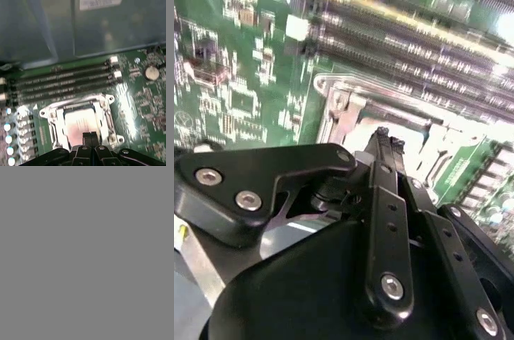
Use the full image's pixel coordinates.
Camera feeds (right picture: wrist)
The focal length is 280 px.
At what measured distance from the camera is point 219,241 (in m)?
0.072

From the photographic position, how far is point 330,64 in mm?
152

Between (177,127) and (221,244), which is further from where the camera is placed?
(177,127)

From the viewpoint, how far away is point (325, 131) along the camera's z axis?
173 mm

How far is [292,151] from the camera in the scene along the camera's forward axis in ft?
0.326

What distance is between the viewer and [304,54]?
0.448ft

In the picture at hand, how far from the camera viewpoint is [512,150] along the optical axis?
0.522 ft

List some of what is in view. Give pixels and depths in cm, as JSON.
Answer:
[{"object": "cpu cover", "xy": [342, 114], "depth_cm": 16.3}]

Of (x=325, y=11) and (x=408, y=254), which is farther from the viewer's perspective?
(x=325, y=11)

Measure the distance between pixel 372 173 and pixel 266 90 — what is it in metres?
0.095

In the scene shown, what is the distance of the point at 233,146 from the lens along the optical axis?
201 millimetres

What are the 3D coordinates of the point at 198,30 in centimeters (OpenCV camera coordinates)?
(-7.9, -7.5, 15.5)

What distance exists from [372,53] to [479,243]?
0.336 ft

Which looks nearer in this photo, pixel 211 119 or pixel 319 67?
pixel 319 67

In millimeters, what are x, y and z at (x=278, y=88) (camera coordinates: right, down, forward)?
(-38, -48, 167)

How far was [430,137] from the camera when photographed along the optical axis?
0.530 feet

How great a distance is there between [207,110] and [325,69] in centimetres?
8.6
